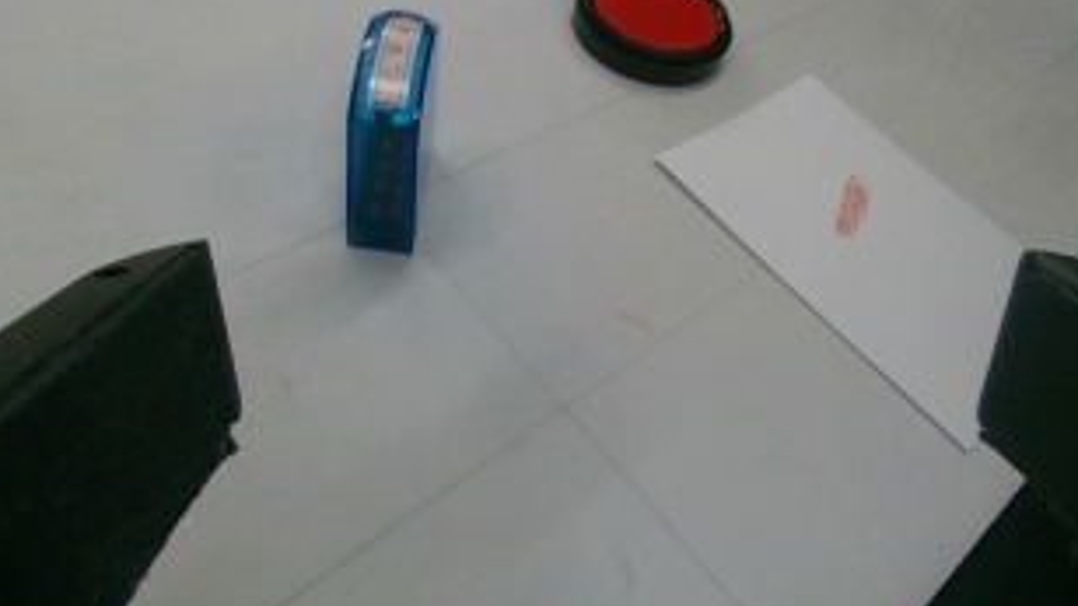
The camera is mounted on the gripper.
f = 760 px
Q1. For an observer opposite the camera and looking at it, does the red imprint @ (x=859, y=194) appear to the right of the blue-cased stamp?
A1. No

Q2. If someone meant to list the blue-cased stamp and the red imprint from right to left but mistakenly went left to right, which would they name first, the blue-cased stamp or the red imprint?
A2. The blue-cased stamp

Q3. Does `assert z(the red imprint) >= z(the blue-cased stamp)` pass, with z the distance along the camera's optical axis?
A3. Yes

